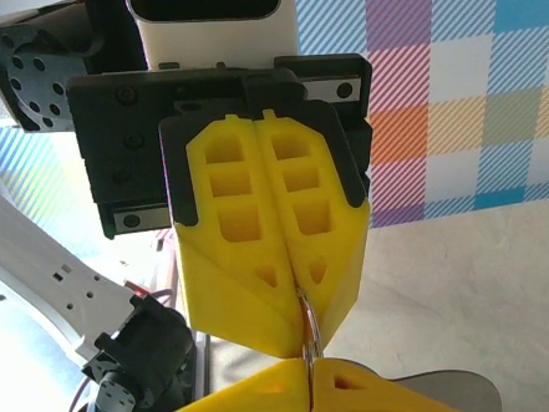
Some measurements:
- Can you tell me whether the point at x=25, y=354 or the point at x=325, y=382 is closer to the camera?
- the point at x=325, y=382
- what depth is the point at x=499, y=28 at
No need to be exact. Spell it out.
- sixty-three centimetres
- In this picture, how far from the camera is the point at x=518, y=306? No need to be exact. Spell it out.
- fifty-seven centimetres
- I want to know how far the point at x=438, y=321 is from the camera. No need to be exact. Spell it out.
- fifty-seven centimetres
- Say the depth of the point at x=451, y=67. No need to be exact. Spell it out.
- sixty-six centimetres
- The point at x=25, y=354 from the point at x=499, y=28, distance? No need to be exact. Spell it out.
- seventy-four centimetres
- what is distance of the point at x=181, y=18 to the camera
No need to be exact. Spell it out.
- fourteen centimetres
- What is the true 3D distance from the point at x=518, y=306 to the point at x=451, y=67? No need to be exact. Spell it out.
- thirty-three centimetres
